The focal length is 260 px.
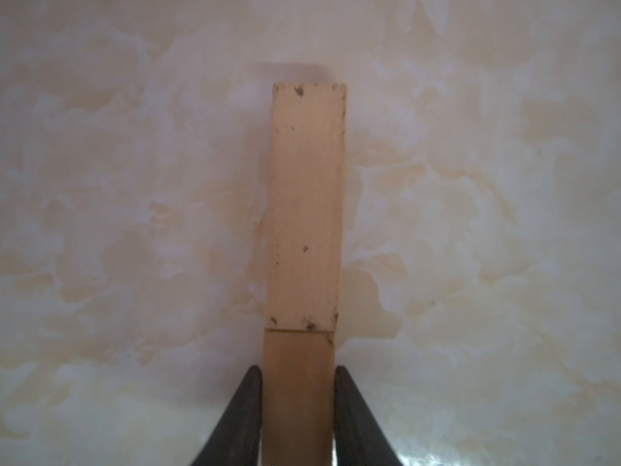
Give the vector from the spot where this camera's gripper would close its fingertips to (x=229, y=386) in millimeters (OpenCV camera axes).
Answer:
(-27, 6, 4)

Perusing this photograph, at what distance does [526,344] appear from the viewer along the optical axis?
102 mm

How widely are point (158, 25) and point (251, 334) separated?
0.12 metres

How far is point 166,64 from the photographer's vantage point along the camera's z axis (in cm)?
9.7

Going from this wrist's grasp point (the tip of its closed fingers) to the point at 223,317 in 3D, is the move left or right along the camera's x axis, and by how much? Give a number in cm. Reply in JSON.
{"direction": "left", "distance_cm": 2.9}

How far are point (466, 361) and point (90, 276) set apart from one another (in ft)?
0.48

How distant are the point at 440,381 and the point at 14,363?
6.53 inches

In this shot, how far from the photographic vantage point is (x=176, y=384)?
0.10 meters

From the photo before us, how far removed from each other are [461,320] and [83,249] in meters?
0.15

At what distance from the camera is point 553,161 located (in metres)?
0.10

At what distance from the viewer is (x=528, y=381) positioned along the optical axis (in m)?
0.10

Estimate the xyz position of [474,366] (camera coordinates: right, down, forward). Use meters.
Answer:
(0.061, 0.047, 0.102)

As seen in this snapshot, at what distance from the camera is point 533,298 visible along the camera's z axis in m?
0.10

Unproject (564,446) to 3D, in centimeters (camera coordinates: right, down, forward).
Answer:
(9.5, 7.5, 10.3)

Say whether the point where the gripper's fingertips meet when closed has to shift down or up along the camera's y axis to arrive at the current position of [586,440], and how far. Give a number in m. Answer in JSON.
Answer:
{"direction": "down", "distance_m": 0.023}

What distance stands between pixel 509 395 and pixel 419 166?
88mm

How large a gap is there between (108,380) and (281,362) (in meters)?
0.07

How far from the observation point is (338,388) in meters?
0.08

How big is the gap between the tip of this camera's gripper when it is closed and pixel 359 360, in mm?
24

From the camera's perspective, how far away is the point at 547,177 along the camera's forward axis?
102 millimetres

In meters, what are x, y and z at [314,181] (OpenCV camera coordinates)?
(0.001, -0.015, 0.079)

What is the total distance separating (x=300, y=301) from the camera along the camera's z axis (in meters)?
0.08
